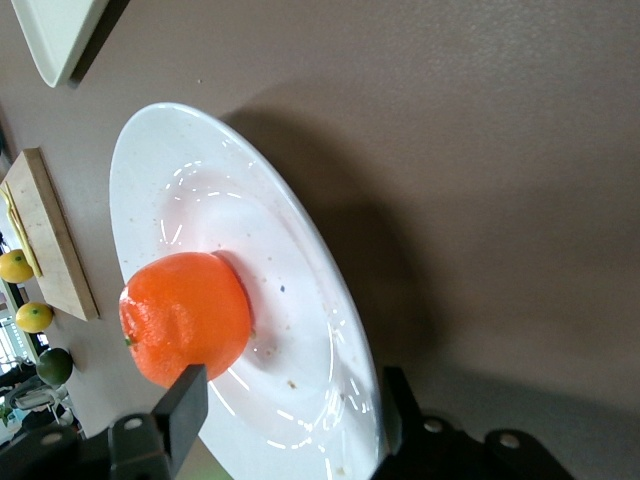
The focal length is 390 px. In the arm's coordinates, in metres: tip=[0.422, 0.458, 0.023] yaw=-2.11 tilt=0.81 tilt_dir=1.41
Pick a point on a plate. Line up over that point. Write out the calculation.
Plate: pixel (301, 271)
Spot straight below the gripper: (333, 356)
Gap right in the image ≈ -0.022 m
Gap up in the image ≈ 0.036 m
Image right, in the arm's axes = (cos(yaw), sin(yaw)) = (cos(-2.11), sin(-2.11)) = (-0.513, -0.858)
Image up, in the arm's axes = (-sin(yaw), cos(yaw)) = (0.858, -0.513)
Move = gap right × image right + gap up × image up = -0.022 × (-0.513, -0.858) + 0.036 × (0.858, -0.513) = (0.042, 0.000) m
New position = tip + move = (0.422, 0.458) + (0.042, 0.000) = (0.464, 0.458) m
Length of the move = √(0.042² + 0.000²) = 0.042 m
Already lined up (within 0.02 m)? 0.042 ≥ 0.02, so no
